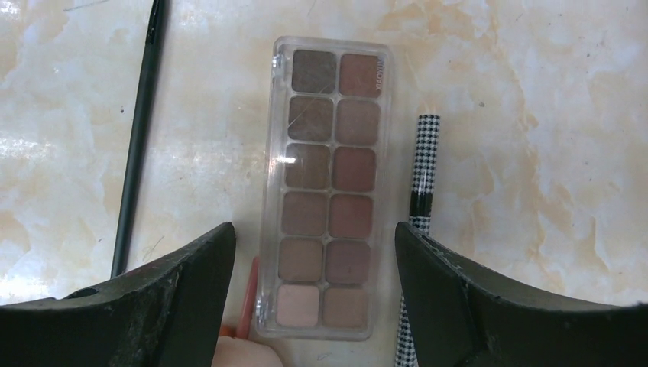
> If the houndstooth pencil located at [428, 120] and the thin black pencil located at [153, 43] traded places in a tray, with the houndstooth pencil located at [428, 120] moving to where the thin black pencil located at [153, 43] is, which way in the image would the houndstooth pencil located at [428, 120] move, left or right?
left
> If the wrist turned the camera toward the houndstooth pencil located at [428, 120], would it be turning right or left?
right
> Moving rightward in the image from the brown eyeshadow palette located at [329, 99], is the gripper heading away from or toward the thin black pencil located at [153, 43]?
away from
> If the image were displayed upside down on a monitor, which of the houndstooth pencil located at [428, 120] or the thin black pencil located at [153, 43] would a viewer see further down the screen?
the thin black pencil
